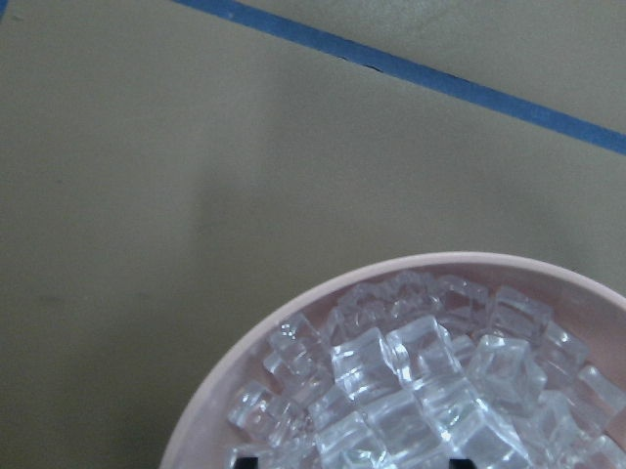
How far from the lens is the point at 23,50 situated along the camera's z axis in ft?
0.75

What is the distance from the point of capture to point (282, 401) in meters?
0.20

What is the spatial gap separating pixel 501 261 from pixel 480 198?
0.10m

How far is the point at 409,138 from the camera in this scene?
9.27 inches

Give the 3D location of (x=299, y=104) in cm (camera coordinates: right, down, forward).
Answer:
(-0.7, -6.7, 23.3)

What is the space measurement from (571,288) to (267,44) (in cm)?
17.8

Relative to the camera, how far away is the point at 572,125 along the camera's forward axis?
0.777 feet

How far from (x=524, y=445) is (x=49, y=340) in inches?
9.31

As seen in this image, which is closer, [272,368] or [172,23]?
[272,368]

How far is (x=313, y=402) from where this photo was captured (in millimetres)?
193

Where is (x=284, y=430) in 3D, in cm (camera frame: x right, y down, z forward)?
(-1.3, 8.6, 19.7)

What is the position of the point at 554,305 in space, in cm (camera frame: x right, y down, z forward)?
(9.6, 2.9, 18.2)

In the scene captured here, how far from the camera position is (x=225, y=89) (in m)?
0.23

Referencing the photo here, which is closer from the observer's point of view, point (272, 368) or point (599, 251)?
point (272, 368)

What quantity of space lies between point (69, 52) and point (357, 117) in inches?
5.93

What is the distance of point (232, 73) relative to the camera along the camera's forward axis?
0.23m

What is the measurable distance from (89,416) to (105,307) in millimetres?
61

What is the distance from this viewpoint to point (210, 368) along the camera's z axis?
0.24 metres

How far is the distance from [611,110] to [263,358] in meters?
0.22

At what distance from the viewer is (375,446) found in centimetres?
18.7

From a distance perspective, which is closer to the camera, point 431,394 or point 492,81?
point 431,394
